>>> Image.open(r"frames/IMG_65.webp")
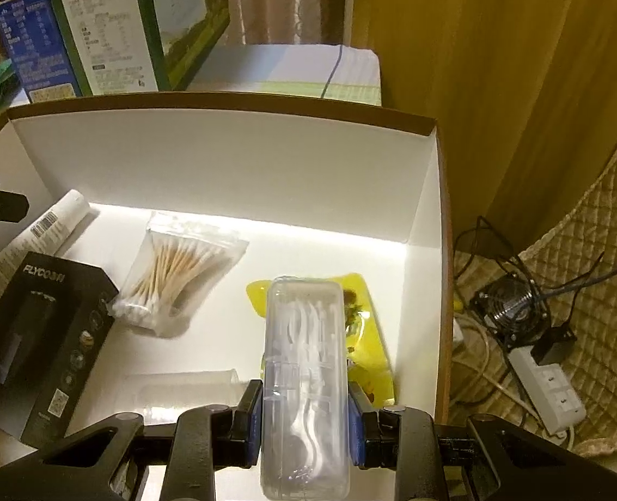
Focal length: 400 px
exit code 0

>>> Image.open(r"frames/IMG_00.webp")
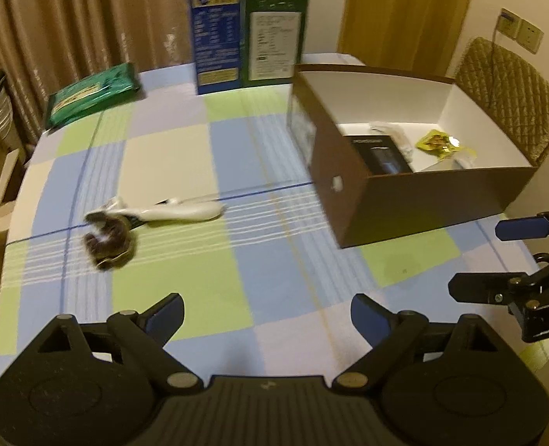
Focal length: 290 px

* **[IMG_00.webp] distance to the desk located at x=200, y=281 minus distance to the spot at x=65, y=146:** -4.7 in
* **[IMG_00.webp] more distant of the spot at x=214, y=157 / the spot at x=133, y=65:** The spot at x=133, y=65
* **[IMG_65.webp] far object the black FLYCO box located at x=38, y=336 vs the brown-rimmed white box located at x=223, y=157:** The brown-rimmed white box
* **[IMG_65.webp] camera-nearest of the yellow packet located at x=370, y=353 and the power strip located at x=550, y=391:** The yellow packet
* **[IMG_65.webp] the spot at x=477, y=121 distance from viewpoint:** 23.4 in
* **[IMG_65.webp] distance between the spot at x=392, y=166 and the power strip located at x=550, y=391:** 18.4 in
